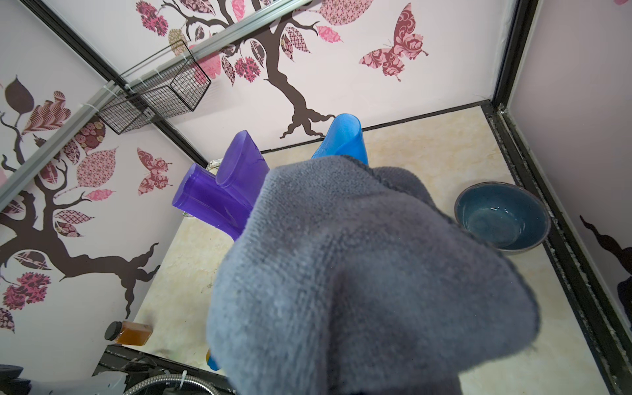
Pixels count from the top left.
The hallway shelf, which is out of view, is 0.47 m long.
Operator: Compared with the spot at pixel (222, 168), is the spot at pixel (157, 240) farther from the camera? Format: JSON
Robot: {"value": true}
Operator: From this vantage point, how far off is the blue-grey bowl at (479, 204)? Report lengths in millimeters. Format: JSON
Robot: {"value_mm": 490}
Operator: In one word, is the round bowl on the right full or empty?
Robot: Empty
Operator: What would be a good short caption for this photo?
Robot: A fuzzy cloth held up close to the camera above a pale surface with boot-shaped objects and a bowl.
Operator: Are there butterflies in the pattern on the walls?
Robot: Yes, there are.
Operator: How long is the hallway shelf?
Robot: 0.47 m
